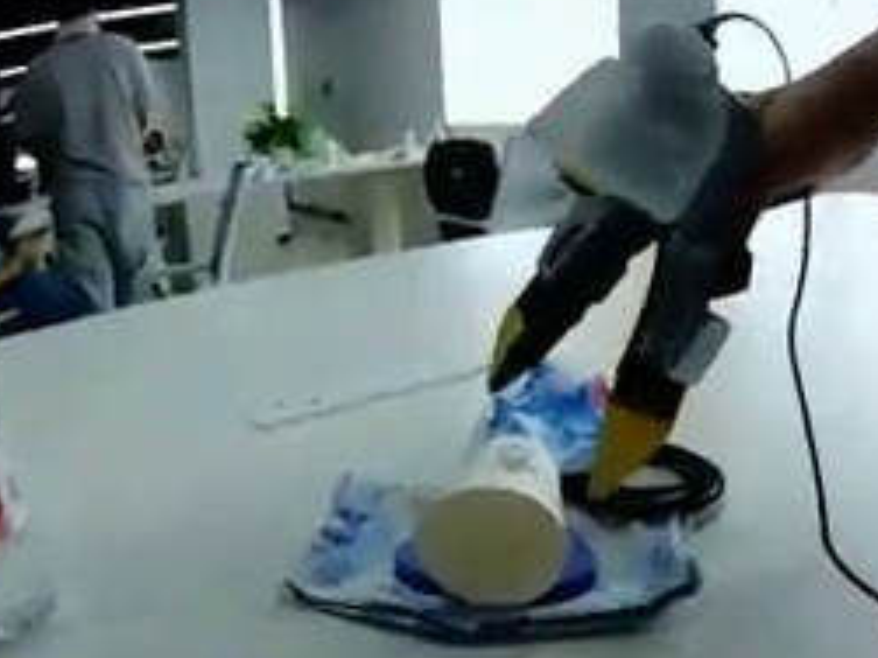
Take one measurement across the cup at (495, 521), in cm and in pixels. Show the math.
Real size ≈ 7.2 cm
Edge pixels: (414, 521), (564, 521)
Apparent size = 564 - 414 = 150 px
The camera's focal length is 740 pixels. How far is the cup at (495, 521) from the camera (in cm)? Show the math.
Depth = focal length · real size / apparent size = 740 · 7.2 / 150 = 35.5 cm
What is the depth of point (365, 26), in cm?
536.0
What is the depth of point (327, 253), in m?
4.649
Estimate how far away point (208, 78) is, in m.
5.144
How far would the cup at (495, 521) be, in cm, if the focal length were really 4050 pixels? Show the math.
Depth = focal length · real size / apparent size = 4050 · 7.2 / 150 = 194.4 cm
